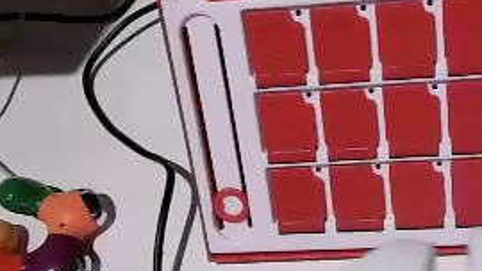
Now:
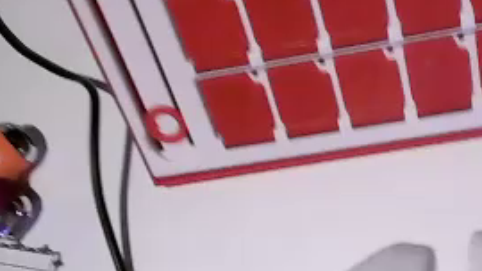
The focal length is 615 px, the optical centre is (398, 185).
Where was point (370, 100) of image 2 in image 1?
[415, 205]
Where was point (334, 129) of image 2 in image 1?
[379, 228]
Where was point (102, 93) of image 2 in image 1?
[177, 174]
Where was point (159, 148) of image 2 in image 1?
[220, 226]
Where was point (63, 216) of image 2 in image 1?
out of view
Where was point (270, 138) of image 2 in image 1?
[321, 229]
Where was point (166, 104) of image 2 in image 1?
[236, 187]
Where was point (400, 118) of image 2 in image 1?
[440, 226]
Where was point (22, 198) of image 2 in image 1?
[85, 258]
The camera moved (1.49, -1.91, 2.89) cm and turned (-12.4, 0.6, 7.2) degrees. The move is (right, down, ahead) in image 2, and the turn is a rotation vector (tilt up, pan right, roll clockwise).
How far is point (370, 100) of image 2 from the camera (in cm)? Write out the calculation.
Match in image 1: (415, 205)
Lens distortion: small
Corrected for the turn = (415, 205) rotated by (12.4, -0.6, -7.2) degrees = (403, 69)
Parallax in x = 403 − 370 = 33 px
Pixels from centre = 403 − 398 = 5 px
Depth = (focal length × move right − pixels from centre × move ahead) / parallax = (615 × 1.49 − 5 × 2.89) / 33 = (916.35 − 14.45) / 33 = 901.9 / 33 = 27.3 cm
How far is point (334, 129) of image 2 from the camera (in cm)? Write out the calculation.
Match in image 1: (379, 228)
Lens distortion: small
Corrected for the turn = (379, 228) rotated by (12.4, -0.6, -7.2) degrees = (370, 97)
Parallax in x = 370 − 334 = 36 px
Pixels from centre = 370 − 398 = -28 px
Depth = (focal length × move right − pixels from centre × move ahead) / parallax = (615 × 1.49 − (-28) × 2.89) / 36 = (916.35 − (-80.92)) / 36 = 997.27 / 36 = 27.7 cm
